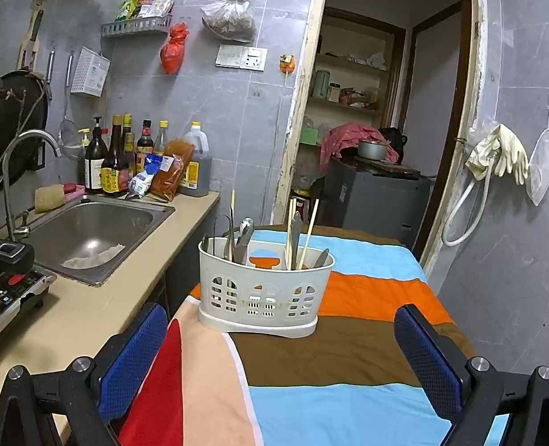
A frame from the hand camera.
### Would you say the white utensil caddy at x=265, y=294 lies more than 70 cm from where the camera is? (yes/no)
No

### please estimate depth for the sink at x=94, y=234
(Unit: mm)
748

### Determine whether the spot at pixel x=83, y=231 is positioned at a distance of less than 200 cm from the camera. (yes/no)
Yes

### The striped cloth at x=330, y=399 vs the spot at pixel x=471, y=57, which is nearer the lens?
striped cloth at x=330, y=399

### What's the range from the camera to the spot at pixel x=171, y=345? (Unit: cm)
33.9

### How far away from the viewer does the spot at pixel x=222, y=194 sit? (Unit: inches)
39.6

